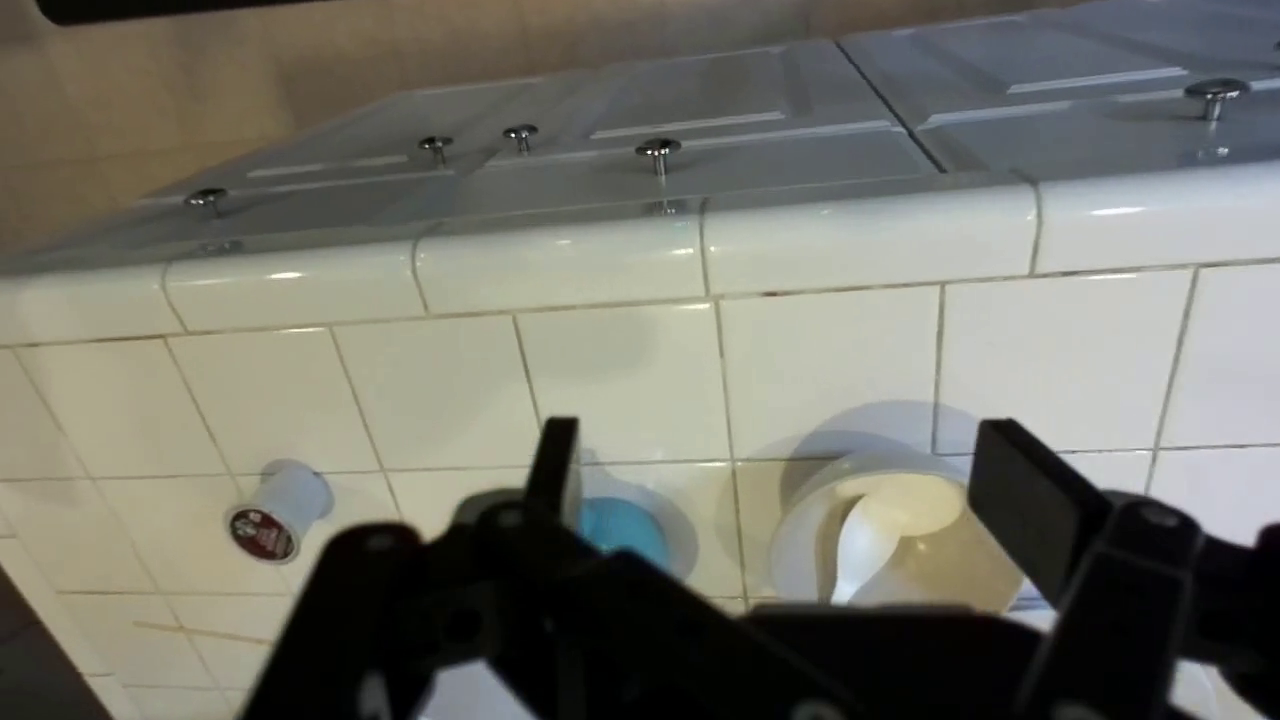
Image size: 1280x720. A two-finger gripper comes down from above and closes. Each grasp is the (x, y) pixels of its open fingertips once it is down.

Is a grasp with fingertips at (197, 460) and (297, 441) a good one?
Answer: No

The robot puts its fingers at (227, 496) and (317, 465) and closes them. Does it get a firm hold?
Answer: Yes

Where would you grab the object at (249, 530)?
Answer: [[241, 469], [335, 533]]

